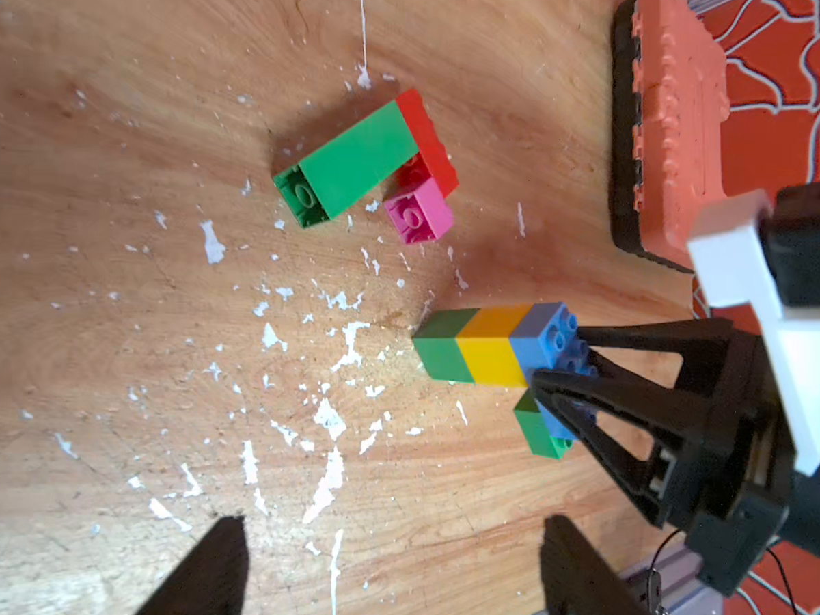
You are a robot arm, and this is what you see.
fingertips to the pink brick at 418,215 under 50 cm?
Yes.
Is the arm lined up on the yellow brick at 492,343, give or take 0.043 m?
No.
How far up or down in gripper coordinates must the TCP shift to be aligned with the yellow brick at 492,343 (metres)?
It's 0.056 m down in the gripper's frame.
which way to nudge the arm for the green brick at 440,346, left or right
Confirmed: right.
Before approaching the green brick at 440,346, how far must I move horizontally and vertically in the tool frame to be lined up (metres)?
Shift 0.031 m right and 0.074 m down.
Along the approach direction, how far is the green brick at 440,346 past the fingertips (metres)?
0.172 m.
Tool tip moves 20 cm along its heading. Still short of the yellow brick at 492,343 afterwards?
No.
